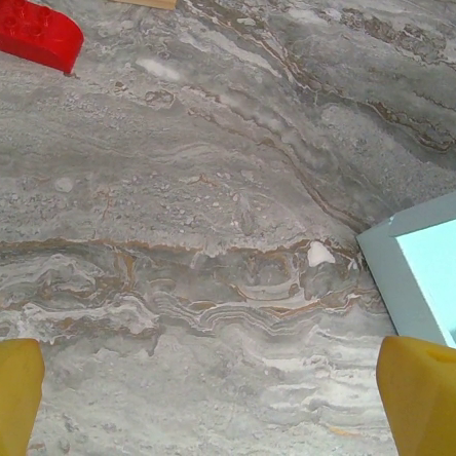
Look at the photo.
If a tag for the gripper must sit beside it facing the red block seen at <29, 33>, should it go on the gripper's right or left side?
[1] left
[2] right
1
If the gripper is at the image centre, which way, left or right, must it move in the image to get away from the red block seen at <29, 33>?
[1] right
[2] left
1
